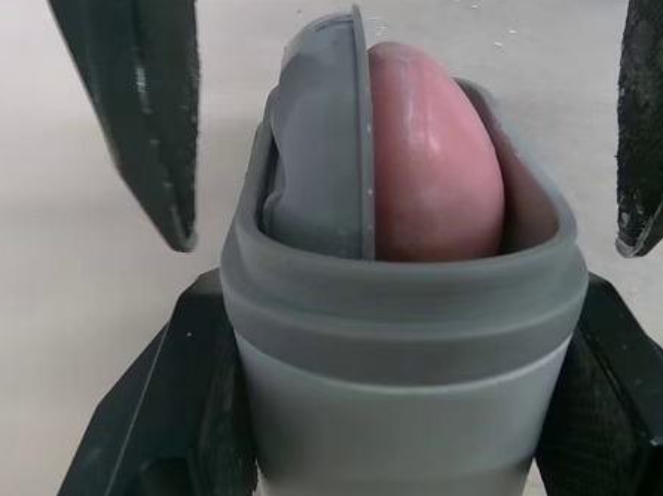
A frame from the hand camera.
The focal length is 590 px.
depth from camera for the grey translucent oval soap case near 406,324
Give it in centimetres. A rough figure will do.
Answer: 6 cm, roughly.
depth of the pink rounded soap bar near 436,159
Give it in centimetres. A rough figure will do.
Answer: It's about 7 cm away.
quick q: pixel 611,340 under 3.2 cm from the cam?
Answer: no
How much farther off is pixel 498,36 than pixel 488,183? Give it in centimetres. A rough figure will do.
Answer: Depth difference is 13 cm.
